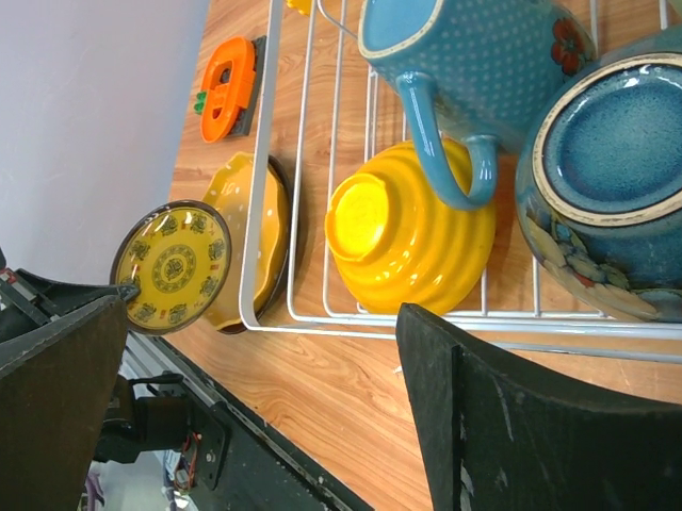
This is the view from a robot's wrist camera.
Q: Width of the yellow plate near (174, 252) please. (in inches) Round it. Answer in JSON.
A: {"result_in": 5}
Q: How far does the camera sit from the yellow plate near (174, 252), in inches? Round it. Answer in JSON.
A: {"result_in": 20}
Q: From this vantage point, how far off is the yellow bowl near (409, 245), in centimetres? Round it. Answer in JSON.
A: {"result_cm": 26}
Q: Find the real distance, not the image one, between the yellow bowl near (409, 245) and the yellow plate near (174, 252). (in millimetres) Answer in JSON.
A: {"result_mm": 303}
